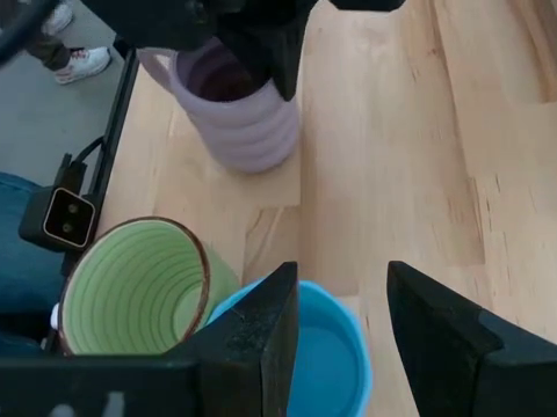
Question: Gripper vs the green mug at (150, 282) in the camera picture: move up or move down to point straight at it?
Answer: Down.

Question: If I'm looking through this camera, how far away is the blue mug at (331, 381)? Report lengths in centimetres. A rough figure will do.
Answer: Approx. 26 centimeters.

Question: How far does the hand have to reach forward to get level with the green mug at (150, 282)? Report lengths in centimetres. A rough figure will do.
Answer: Approx. 13 centimeters.

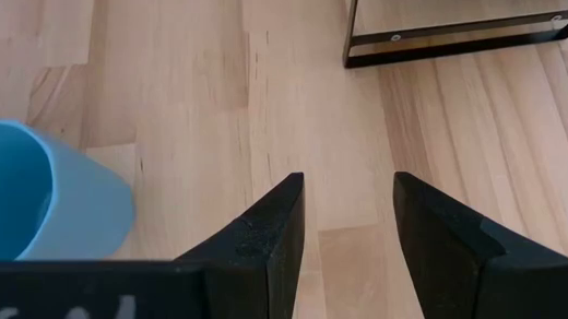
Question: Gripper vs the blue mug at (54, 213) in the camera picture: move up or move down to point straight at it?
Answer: Down.

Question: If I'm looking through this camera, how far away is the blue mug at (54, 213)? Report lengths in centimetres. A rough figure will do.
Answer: Approx. 18 centimeters.

